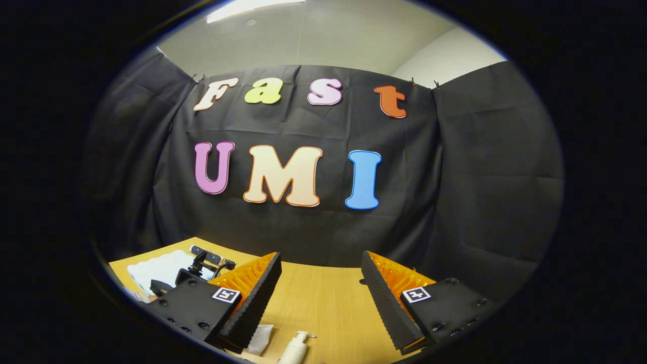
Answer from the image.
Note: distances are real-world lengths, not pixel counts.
A straight line from point x=325, y=117 to point x=324, y=274 would be 932mm long.
Taking depth into account, point x=219, y=188 and point x=438, y=256 are 1323mm apart.
From where the picture was taken, point x=205, y=180 is about 748mm away.
